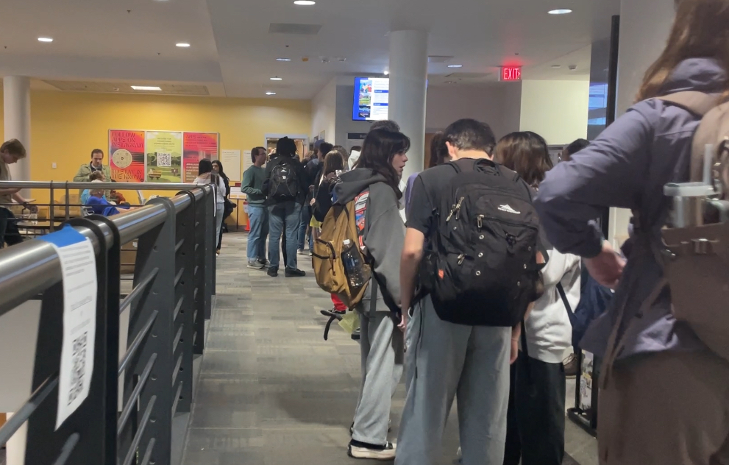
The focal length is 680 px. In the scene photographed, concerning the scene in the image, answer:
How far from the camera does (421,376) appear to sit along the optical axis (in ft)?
7.63

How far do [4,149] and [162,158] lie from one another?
9577 mm

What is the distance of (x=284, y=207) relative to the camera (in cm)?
790

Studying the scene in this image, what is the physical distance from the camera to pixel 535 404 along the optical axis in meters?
2.50

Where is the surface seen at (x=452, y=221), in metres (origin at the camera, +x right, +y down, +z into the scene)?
(0.28, -0.04, 2.15)

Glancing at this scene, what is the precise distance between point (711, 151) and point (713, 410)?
1.38 feet

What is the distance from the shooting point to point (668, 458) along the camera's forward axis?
1140 millimetres

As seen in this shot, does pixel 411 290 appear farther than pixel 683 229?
Yes

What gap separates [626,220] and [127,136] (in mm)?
13877

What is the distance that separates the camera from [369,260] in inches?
115

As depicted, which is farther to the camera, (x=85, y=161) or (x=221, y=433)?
(x=85, y=161)

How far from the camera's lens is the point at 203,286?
4270mm

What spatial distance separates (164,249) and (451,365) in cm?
100

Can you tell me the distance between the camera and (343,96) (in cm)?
1197

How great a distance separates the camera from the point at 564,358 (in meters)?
2.51

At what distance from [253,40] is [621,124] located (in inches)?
316

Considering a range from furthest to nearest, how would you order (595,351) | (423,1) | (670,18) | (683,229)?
1. (423,1)
2. (670,18)
3. (595,351)
4. (683,229)

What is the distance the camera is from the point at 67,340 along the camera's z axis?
83 cm

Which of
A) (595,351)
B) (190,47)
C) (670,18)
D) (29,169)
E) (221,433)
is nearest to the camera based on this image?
(595,351)

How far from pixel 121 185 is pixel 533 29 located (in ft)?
16.7

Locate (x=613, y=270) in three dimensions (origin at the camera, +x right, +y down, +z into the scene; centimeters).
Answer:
(50, 8, 136)

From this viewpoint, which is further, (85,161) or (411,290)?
(85,161)

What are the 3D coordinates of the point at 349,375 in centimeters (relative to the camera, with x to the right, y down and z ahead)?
(-9, 89, 423)
